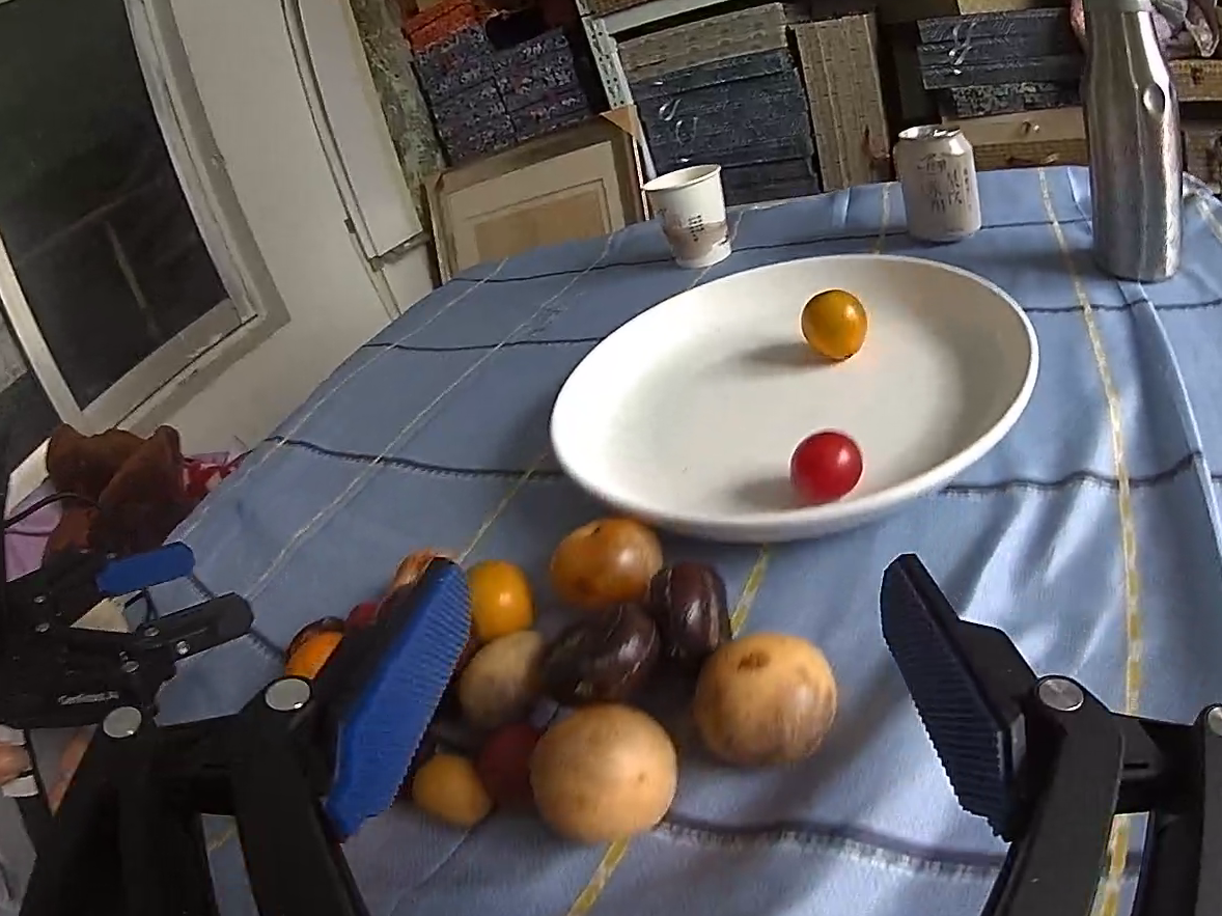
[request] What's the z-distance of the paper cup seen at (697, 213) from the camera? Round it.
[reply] Approximately 22in.
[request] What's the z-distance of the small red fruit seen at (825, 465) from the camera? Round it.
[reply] Approximately 10in.
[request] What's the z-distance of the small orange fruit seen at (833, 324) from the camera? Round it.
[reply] Approximately 14in.
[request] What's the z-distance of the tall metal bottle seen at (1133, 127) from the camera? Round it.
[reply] Approximately 12in.
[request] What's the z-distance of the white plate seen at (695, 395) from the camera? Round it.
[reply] Approximately 15in.
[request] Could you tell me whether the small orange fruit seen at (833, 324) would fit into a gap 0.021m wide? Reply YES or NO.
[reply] NO.
